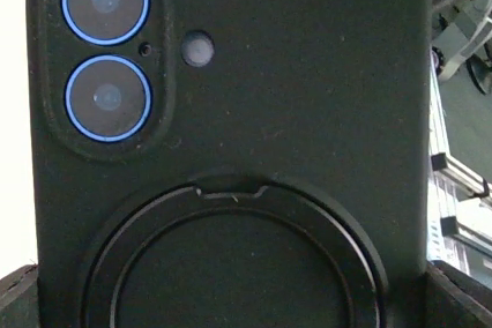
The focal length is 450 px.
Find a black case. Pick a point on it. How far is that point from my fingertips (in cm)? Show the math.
Where the fingertips would meet: pixel (231, 289), depth ≈ 9.5 cm
Black case: pixel (297, 131), depth ≈ 8.0 cm
Ahead = object depth − fingertip depth = 8.0 − 9.5 = -1.5 cm
Right of the fingertips ≈ 1.1 cm
Down from the fingertips ≈ -3.4 cm
Distance = √(ahead² + right² + down²) = √((-1.5)² + 1.1² + (-3.4)²) = 3.9 cm
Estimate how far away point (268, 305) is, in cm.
8.2
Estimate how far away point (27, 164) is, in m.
0.32
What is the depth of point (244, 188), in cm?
8.1
